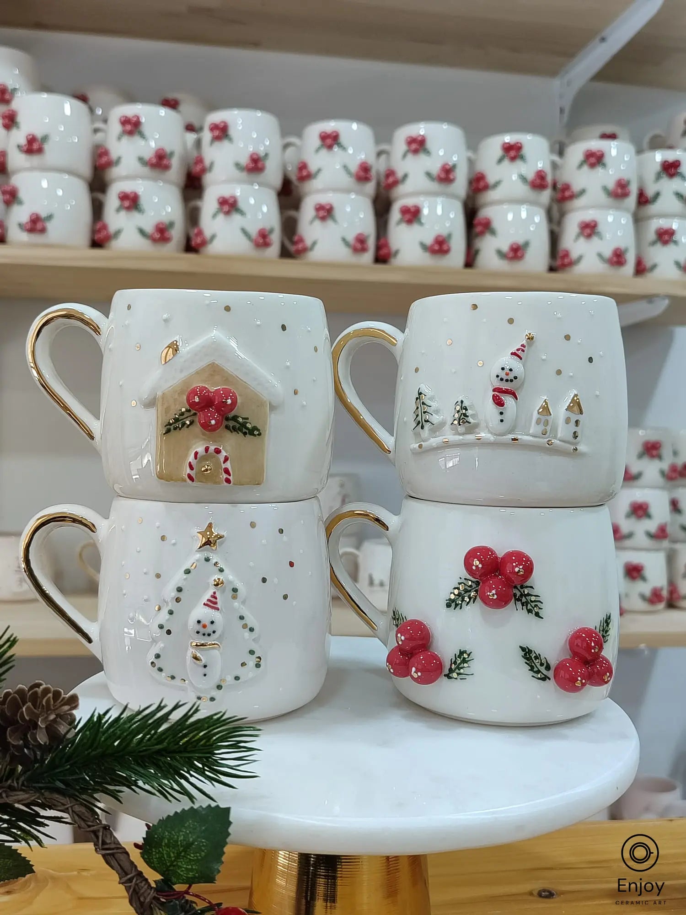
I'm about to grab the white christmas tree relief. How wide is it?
Edge to edge, the white christmas tree relief spans 43mm.
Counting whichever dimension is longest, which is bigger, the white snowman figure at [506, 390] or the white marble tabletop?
Of the white snowman figure at [506, 390] and the white marble tabletop, the object with the longer maximum extent is the white marble tabletop.
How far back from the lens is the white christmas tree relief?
The white christmas tree relief has a depth from the camera of 465mm.
